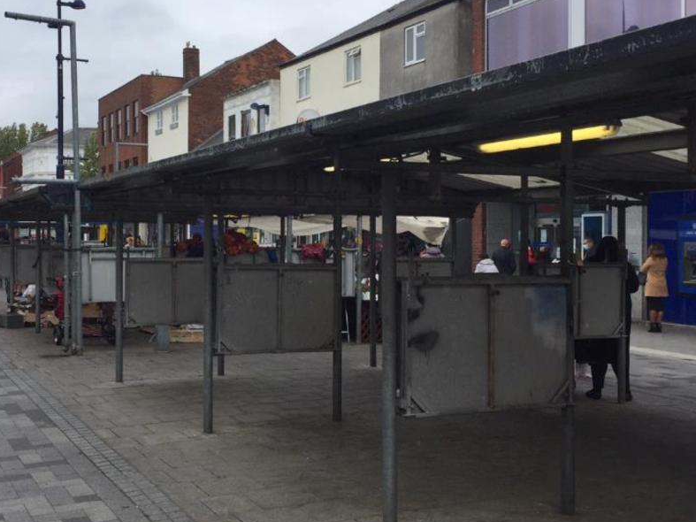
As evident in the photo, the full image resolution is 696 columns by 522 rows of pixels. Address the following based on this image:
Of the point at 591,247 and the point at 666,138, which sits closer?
the point at 666,138

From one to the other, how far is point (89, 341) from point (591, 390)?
9.50 meters

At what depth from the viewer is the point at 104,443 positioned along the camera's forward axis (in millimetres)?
7990

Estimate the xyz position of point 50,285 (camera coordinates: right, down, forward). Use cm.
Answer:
(-562, 46, 1778)

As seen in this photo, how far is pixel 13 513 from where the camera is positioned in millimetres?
5946

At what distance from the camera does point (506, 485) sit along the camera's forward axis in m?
6.47

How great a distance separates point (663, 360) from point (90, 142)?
6081cm

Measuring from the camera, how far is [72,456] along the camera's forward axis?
757cm

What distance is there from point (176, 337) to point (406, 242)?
6.54 metres

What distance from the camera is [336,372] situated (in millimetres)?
8799

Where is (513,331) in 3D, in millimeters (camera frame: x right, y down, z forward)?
(1005, 427, 5590)

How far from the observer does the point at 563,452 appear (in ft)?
18.7

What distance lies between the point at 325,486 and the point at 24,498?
202 cm

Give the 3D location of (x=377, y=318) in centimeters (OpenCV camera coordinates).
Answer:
(47, 91, 1474)

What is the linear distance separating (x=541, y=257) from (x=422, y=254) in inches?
442

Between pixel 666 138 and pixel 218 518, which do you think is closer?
pixel 218 518

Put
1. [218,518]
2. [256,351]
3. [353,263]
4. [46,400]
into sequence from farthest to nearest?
[353,263], [46,400], [256,351], [218,518]

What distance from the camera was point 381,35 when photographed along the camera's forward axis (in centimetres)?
2929

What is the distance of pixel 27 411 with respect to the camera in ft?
31.2

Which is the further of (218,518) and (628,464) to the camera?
(628,464)

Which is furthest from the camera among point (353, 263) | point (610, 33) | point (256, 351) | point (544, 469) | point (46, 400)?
point (610, 33)

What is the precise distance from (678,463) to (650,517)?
1.57 meters

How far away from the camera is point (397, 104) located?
16.3 ft
